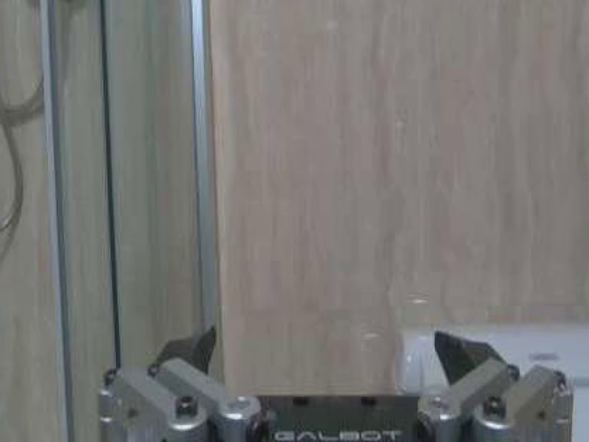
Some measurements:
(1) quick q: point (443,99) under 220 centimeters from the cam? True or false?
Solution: True.
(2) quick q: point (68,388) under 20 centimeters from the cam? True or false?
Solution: False.
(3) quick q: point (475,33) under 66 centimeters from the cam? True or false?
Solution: False.
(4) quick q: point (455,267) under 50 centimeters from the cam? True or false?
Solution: False.
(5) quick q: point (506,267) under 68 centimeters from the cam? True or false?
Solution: False.
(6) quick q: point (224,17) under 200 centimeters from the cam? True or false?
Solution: True.
